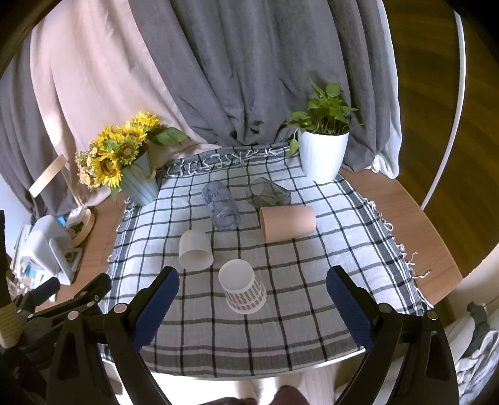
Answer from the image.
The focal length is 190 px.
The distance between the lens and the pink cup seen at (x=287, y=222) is 0.37 m.
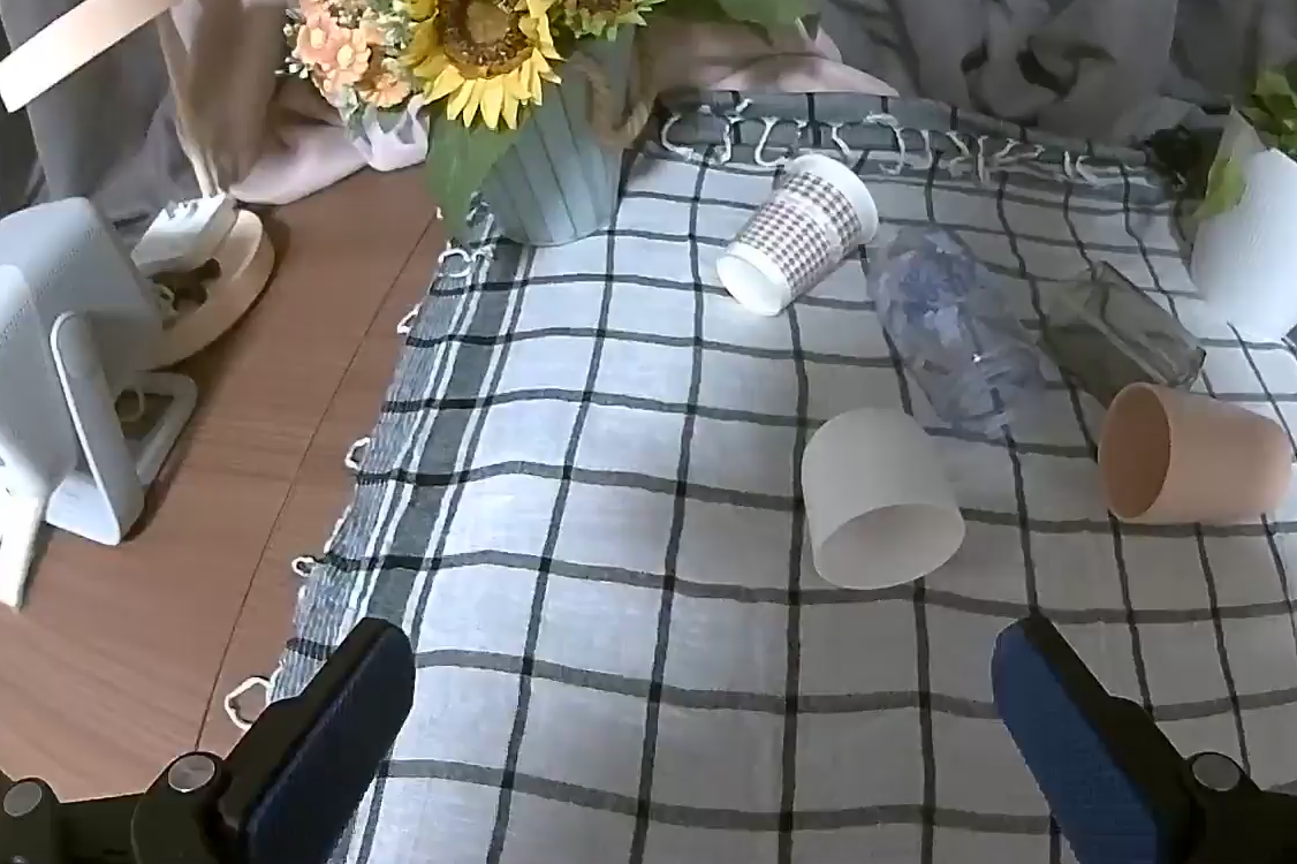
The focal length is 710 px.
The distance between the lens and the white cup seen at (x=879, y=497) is 0.28 m.
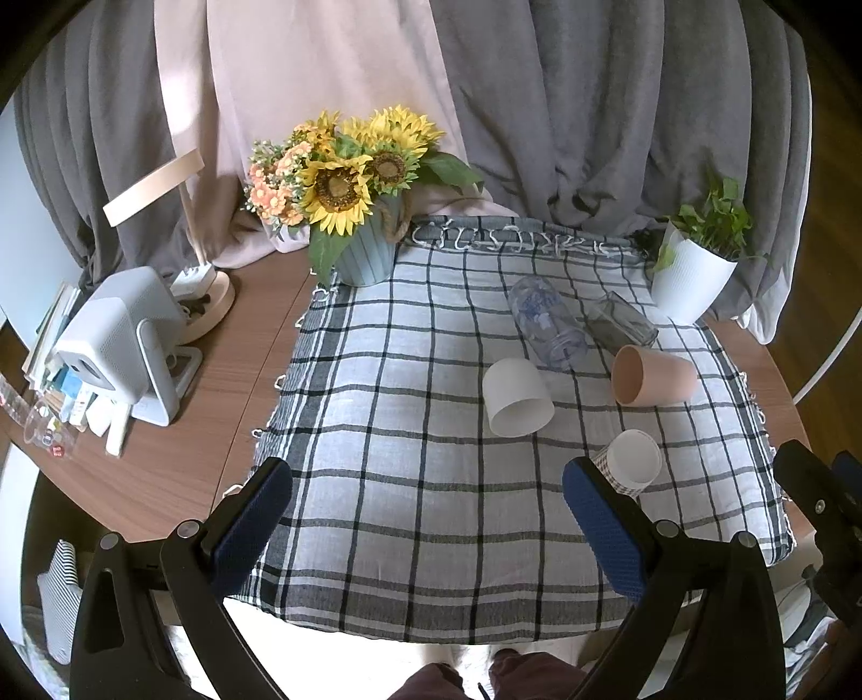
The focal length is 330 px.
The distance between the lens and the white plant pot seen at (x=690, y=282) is 0.39 m.
